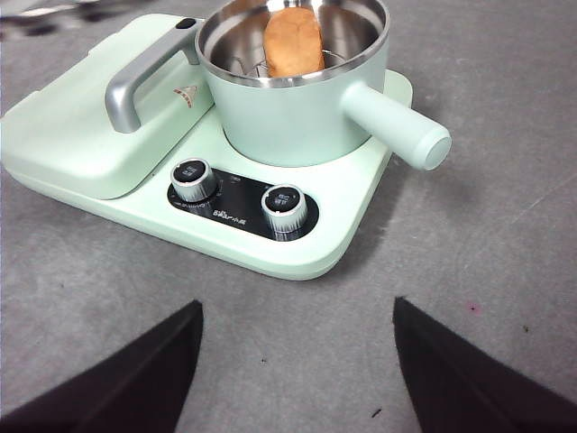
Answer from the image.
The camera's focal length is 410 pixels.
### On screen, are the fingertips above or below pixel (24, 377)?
above

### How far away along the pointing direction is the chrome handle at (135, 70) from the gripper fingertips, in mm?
261 millimetres

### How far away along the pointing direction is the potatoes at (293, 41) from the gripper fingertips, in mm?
253 millimetres

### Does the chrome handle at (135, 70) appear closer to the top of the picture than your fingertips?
yes

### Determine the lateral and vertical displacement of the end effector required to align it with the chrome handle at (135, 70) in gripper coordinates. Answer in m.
0.135 metres to the left / 0.061 metres up

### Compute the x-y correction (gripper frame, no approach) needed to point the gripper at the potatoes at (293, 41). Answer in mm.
2 millimetres to the left / 84 millimetres up

